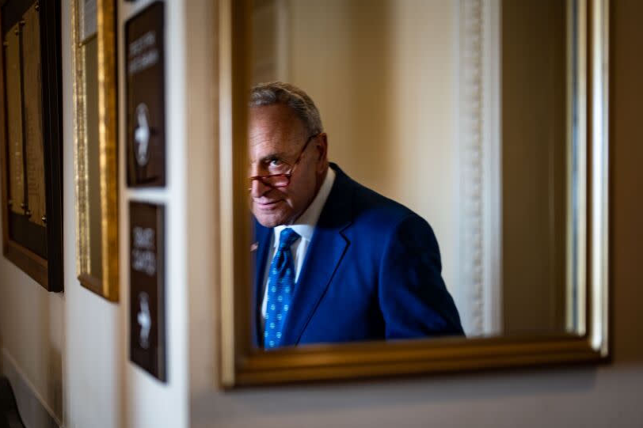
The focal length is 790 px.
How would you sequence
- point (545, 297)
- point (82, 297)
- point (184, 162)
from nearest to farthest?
point (184, 162), point (545, 297), point (82, 297)

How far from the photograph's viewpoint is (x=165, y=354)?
1439 mm

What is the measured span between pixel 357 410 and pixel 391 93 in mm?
638

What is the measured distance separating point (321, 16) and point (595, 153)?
2.04ft

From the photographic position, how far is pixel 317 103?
157 centimetres

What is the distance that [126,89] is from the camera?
5.18ft

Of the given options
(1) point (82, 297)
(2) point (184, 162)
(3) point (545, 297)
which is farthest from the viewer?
(1) point (82, 297)

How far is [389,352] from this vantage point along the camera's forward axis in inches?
58.4

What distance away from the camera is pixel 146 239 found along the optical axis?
1.48 m

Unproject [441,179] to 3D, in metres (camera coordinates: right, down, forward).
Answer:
(0.25, -0.07, 1.63)

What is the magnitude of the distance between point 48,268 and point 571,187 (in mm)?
1452

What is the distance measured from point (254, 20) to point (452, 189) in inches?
21.3

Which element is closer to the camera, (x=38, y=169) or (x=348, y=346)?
(x=348, y=346)

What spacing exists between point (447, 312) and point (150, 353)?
0.59m

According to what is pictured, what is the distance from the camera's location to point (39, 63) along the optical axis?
2.27m

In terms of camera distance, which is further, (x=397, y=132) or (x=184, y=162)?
(x=397, y=132)

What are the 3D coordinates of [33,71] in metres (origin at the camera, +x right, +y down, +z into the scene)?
(-0.87, -0.43, 2.38)

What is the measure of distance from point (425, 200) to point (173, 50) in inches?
23.2

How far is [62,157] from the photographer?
86.9 inches

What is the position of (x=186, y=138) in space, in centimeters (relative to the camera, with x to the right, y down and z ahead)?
(-23, -13, 136)

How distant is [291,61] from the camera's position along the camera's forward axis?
1535 mm

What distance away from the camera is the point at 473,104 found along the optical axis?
1.64 m

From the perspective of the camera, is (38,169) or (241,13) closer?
(241,13)
